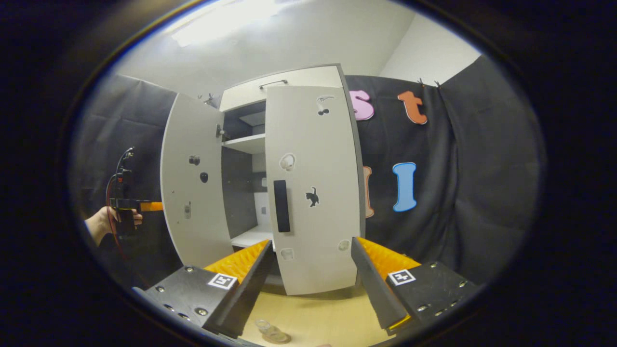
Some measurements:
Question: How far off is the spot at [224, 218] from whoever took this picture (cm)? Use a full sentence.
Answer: Seen from the camera, the spot at [224, 218] lies at a depth of 50.0 centimeters.

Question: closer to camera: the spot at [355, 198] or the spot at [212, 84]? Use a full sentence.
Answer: Of the spot at [355, 198] and the spot at [212, 84], nearest the camera position is the spot at [355, 198].

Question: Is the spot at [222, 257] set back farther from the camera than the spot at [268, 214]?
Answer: No.

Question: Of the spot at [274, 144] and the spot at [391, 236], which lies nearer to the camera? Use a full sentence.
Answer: Comparing the spot at [274, 144] with the spot at [391, 236], the nearer to the camera is the spot at [274, 144].

